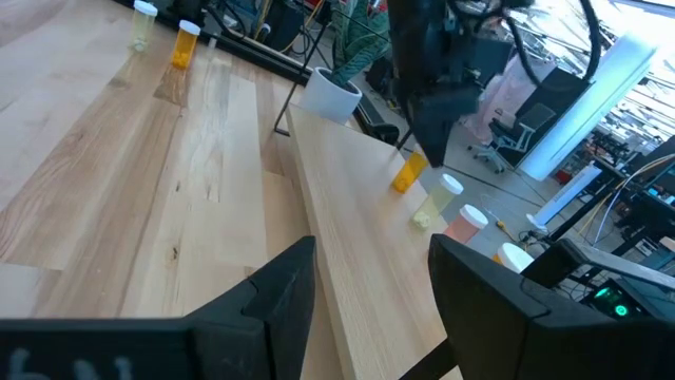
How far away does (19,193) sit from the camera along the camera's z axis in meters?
0.226

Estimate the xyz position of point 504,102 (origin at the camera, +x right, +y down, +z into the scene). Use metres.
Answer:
(2.139, -1.176, 4.447)

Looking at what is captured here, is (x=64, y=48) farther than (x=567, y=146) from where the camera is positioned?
No

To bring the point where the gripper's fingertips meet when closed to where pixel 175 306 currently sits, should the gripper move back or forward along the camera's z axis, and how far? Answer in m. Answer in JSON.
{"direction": "forward", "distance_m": 0.110}

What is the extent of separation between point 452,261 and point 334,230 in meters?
0.209

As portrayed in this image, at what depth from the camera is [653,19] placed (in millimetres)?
3602

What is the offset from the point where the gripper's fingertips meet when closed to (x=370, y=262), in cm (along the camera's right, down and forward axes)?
(1.3, 3.9, 17.1)

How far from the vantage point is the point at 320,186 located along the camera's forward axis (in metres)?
0.338

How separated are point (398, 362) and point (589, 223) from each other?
3633 mm

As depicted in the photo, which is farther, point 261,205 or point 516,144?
point 516,144

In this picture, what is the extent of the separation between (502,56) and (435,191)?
0.495 ft

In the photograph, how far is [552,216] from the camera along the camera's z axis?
11.222 ft

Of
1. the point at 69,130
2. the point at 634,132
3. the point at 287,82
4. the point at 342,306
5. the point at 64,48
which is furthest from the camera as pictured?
the point at 634,132

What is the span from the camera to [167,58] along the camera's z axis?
499 millimetres

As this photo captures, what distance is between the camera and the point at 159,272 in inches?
9.13

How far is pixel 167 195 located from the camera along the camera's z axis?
29.1cm

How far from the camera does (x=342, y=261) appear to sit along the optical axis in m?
0.263

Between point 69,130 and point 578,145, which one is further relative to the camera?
point 578,145

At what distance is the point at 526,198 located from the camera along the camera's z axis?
430.7 centimetres

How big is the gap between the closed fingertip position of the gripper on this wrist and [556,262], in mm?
63

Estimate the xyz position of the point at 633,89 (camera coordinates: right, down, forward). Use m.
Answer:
(3.268, -1.157, 3.770)

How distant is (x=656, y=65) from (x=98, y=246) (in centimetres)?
512.4

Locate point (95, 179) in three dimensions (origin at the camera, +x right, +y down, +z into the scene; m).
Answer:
(-0.196, -0.010, 0.266)

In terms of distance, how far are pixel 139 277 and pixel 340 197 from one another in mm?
184

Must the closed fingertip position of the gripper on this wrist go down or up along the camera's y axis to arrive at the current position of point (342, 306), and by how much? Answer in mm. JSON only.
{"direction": "down", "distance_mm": 58}

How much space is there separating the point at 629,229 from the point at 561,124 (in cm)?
184.8

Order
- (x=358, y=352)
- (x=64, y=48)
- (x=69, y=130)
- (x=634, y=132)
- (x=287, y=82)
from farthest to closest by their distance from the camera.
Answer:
(x=634, y=132) → (x=287, y=82) → (x=64, y=48) → (x=69, y=130) → (x=358, y=352)
